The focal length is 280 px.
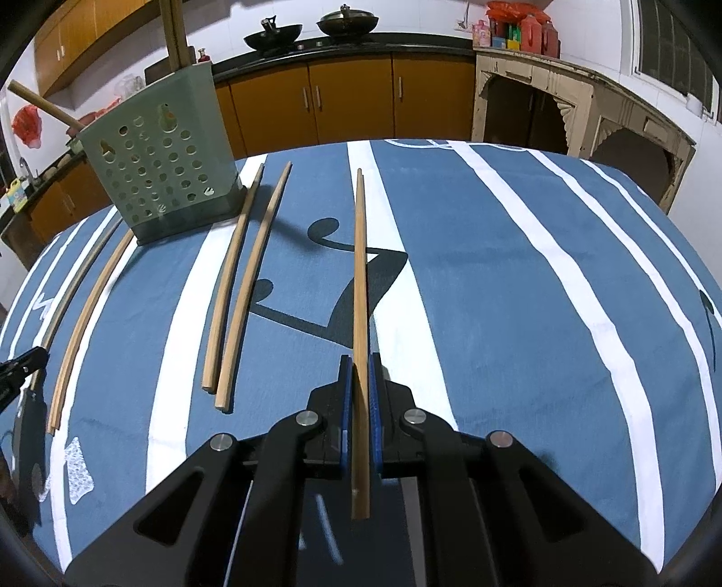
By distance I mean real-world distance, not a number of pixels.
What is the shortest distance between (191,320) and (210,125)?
15.4 cm

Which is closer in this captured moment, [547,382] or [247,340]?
[547,382]

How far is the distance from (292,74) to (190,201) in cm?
117.8

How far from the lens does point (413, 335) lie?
142 millimetres

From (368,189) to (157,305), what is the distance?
202 millimetres

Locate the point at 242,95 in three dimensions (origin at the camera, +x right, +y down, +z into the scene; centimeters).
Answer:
(-55.8, -93.1, 98.2)

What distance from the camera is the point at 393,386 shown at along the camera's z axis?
9.7 centimetres

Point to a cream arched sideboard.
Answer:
[569,104]

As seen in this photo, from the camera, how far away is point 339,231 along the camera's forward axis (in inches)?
7.93

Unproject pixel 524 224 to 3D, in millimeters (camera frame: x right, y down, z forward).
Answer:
(137, -58, 200)

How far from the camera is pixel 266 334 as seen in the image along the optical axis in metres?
0.147

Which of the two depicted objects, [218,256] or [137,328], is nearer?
[137,328]

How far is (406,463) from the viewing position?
0.064 m

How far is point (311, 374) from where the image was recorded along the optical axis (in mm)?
132

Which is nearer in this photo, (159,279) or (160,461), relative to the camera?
(160,461)

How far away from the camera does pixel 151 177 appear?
17.6 centimetres

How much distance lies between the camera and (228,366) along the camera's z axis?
0.429 feet

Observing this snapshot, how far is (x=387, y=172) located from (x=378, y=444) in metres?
0.253
